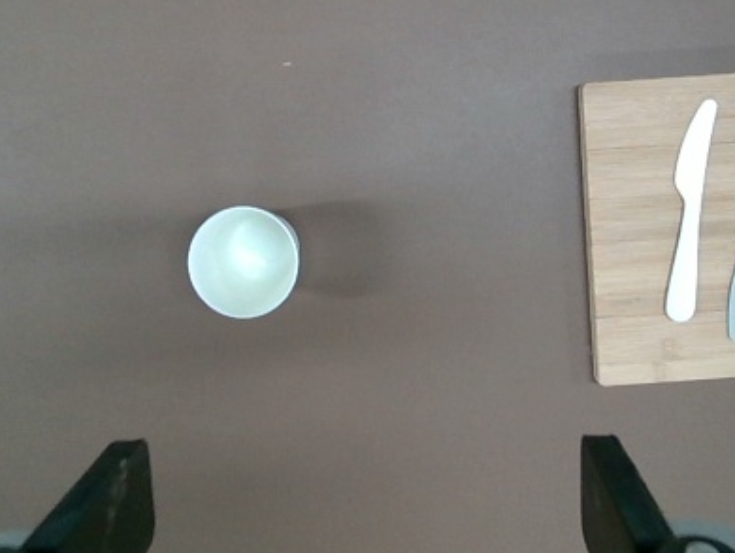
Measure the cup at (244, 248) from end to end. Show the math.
Actual size ≈ 8.2 cm
Edge pixels: (244, 206), (244, 318)
Apparent size = 318 - 206 = 112 px
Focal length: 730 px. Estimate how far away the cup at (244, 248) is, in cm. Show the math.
Distance from the camera = focal length × actual size / apparent size = 730 × 8.2 / 112 = 53.4 cm
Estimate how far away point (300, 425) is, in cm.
58.5
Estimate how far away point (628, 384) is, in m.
0.576
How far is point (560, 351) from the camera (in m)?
0.583
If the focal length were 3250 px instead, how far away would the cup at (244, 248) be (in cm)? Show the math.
Distance from the camera = focal length × actual size / apparent size = 3250 × 8.2 / 112 = 237.9 cm
